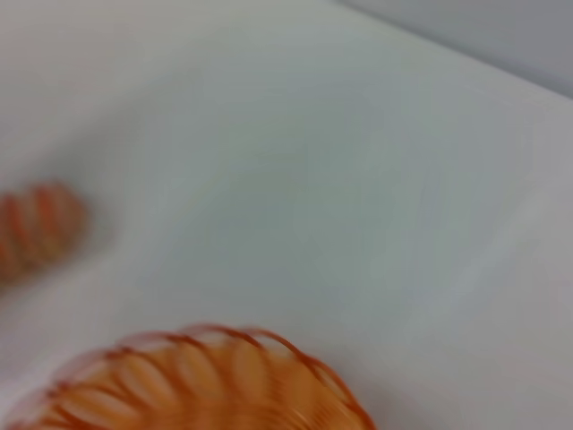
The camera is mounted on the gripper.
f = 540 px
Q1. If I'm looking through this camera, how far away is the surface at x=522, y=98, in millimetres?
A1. 370 millimetres

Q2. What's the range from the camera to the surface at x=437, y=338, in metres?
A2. 0.294 metres

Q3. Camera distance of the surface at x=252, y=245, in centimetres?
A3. 34.2 centimetres

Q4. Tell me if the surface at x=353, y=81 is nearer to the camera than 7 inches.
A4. No

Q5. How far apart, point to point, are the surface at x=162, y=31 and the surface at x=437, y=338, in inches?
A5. 13.6 inches

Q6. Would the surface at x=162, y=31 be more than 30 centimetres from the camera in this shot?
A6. Yes

